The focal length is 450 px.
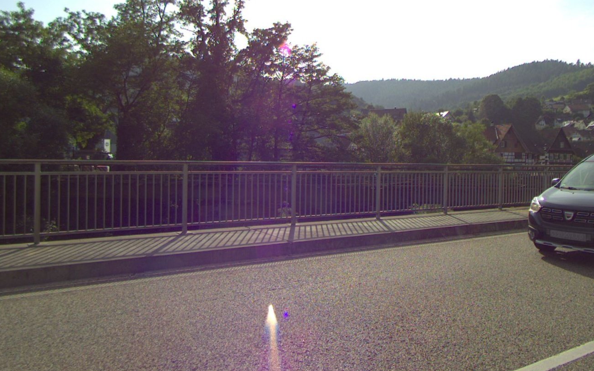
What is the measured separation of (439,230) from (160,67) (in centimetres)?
2845

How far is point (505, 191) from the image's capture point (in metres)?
13.1

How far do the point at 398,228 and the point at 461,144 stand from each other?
193 feet

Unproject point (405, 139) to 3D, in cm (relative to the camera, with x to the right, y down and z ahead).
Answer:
(1539, -632, 6397)

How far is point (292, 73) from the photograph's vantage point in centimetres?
4286

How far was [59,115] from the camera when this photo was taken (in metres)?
27.1

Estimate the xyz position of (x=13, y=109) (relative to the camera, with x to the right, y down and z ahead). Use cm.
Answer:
(-1643, -425, 2567)

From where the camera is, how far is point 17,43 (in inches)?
1330

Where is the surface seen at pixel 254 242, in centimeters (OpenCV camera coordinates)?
(-65, 83, 698)

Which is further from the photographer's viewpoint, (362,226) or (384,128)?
(384,128)

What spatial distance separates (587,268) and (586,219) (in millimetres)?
1512

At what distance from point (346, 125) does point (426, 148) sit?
2428 centimetres

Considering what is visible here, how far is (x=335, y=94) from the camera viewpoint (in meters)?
44.3

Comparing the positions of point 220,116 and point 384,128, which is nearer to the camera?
point 220,116

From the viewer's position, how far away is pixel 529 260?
689 centimetres

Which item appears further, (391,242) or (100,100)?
(100,100)

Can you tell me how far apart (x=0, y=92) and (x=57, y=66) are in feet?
27.5

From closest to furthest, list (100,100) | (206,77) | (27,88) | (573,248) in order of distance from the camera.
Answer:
(573,248)
(27,88)
(100,100)
(206,77)

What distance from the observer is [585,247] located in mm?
8073

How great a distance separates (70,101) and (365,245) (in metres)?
35.4

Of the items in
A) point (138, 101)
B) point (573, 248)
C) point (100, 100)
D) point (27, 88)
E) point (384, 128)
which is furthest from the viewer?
point (384, 128)

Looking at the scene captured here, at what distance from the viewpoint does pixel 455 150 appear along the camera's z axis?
62.9 metres

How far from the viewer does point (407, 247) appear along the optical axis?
7676 millimetres
